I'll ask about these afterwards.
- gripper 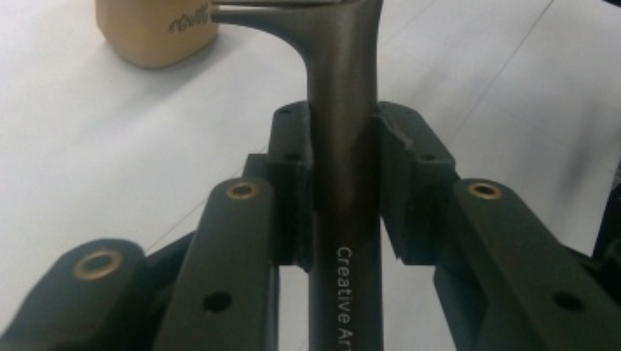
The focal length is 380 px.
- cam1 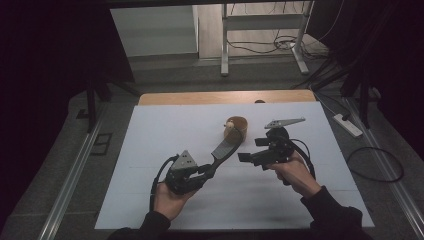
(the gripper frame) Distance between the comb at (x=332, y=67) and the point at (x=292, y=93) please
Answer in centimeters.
18.6 cm.
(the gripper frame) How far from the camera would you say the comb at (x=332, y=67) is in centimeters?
9.5 cm.
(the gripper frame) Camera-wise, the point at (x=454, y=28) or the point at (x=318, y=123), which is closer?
The point at (x=318, y=123).
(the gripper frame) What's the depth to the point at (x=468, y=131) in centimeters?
27.6 cm.
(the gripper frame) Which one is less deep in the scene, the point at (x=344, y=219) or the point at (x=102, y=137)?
The point at (x=344, y=219).
